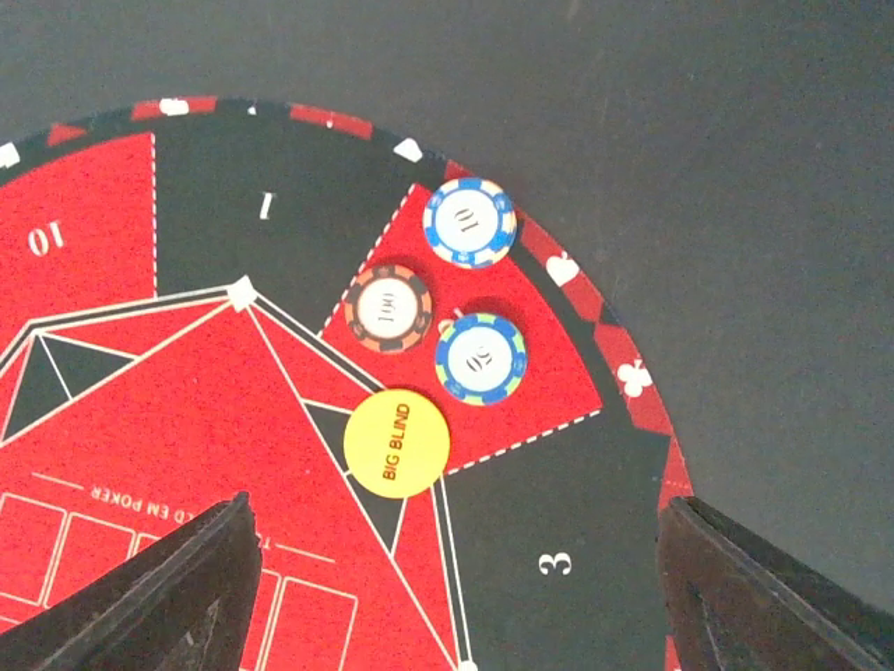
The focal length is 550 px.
the yellow BIG BLIND button located at (398, 443) offset from gripper (L/R) = left 24 mm
the yellow BIG BLIND button located at (398, 443) camera distance = 248 mm
